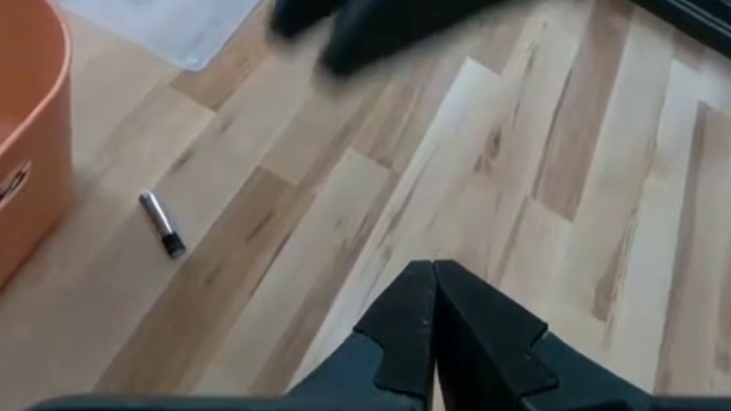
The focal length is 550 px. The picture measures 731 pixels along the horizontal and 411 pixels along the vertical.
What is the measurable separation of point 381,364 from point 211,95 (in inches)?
13.91

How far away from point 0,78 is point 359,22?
0.253 meters

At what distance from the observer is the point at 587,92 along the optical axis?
0.490 metres

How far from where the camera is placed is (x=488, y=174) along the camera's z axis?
419mm

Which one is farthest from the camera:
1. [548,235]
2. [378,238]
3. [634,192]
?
[634,192]

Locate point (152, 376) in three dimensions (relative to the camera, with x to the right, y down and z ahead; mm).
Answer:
(-114, 91, 301)

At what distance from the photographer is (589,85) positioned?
0.496 metres

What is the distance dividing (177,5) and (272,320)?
24.9 cm

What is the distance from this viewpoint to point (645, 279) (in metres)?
0.412

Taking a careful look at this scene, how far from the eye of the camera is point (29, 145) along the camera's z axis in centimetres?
23.3

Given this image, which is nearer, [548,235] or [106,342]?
[106,342]

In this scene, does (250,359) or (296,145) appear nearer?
(250,359)

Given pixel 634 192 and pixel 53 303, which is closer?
pixel 53 303

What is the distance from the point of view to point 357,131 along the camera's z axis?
405 mm

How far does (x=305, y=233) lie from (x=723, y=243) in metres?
0.352

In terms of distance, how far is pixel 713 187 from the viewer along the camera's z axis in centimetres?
47.7

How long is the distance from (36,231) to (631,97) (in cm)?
48.6

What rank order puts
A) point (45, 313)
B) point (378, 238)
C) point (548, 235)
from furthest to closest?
point (548, 235) → point (378, 238) → point (45, 313)

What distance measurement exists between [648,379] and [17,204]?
39.4 centimetres

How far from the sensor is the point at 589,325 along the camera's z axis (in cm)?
38.2

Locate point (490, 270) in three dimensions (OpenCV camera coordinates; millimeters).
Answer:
(87, 45, 382)

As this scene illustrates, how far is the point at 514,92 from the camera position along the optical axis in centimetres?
46.6

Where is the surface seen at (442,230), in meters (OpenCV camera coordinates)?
(0.055, 0.017, 0.386)
